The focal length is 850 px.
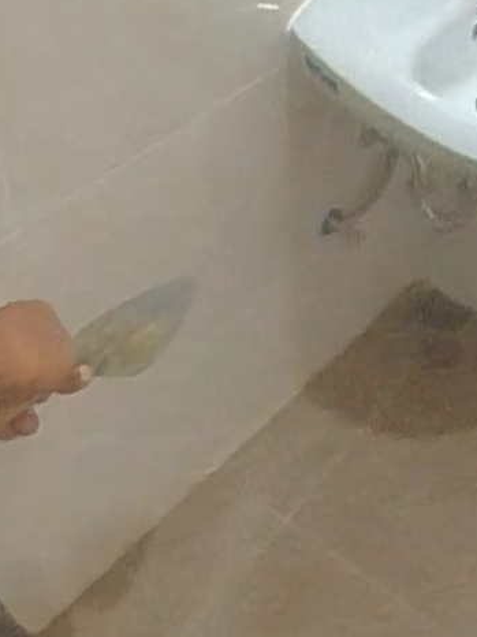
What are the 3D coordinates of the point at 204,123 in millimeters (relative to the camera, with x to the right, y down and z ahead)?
(-39, -227, 1002)

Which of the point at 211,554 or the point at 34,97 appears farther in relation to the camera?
the point at 211,554

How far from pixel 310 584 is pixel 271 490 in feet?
0.663

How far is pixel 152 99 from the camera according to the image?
0.926 m

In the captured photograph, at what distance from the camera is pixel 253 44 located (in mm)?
1023

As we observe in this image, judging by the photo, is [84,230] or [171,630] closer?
[84,230]

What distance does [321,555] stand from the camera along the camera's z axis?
1.401 meters

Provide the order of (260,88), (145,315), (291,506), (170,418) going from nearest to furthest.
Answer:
1. (145,315)
2. (260,88)
3. (170,418)
4. (291,506)

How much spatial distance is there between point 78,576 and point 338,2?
2.877 feet

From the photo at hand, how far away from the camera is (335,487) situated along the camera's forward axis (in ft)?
4.906

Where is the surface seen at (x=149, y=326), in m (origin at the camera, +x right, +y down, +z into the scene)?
(-0.075, 0.007, 0.725)

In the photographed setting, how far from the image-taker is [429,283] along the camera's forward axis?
1.806m

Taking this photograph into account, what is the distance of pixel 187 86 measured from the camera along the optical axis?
95.2 cm

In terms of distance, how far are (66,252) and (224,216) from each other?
31.2 centimetres

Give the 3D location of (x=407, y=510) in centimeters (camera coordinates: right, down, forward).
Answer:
(29.2, 33.1, 143.7)

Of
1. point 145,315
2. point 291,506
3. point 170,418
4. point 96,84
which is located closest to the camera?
point 145,315

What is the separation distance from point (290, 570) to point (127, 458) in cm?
33.9

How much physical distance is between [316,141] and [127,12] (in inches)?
16.64

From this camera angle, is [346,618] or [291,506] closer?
[346,618]

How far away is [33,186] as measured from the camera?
2.734 feet

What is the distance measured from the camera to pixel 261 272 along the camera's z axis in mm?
1324

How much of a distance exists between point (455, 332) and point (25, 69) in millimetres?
1175

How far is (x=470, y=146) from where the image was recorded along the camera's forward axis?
93.4cm
